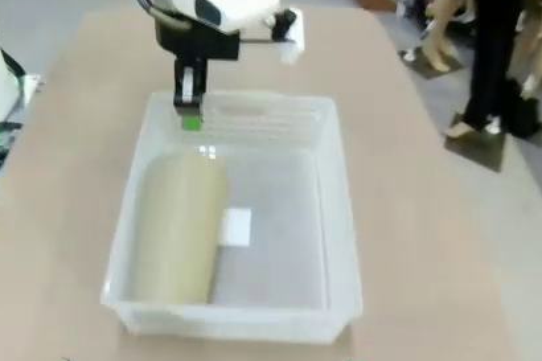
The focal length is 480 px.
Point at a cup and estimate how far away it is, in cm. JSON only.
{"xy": [177, 228], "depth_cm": 41.7}
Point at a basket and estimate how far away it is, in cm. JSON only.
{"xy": [232, 314], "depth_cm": 37.5}
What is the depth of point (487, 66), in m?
1.649
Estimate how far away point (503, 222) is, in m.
1.631
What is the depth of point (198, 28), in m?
0.403
